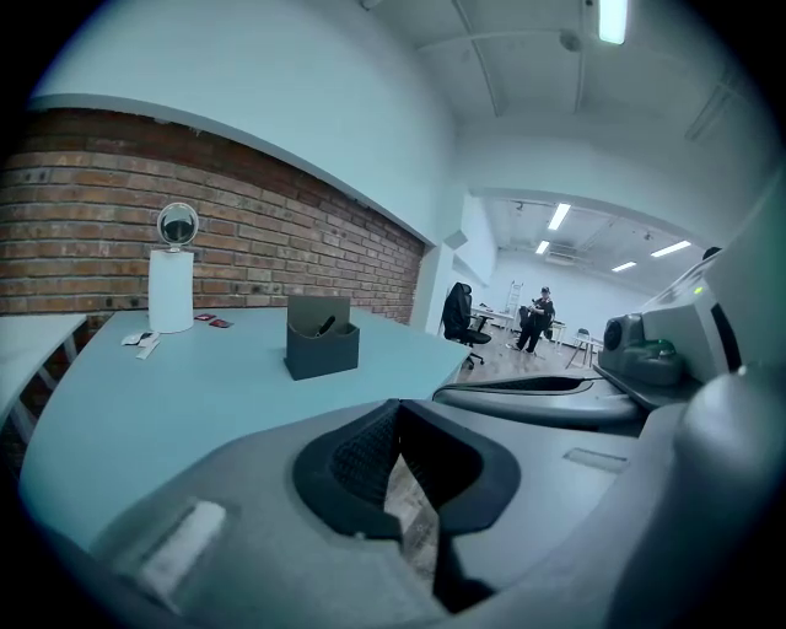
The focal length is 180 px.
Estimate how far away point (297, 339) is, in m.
0.326
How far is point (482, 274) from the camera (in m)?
3.942
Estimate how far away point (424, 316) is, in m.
1.865
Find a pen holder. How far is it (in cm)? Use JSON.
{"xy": [321, 337], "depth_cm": 35.8}
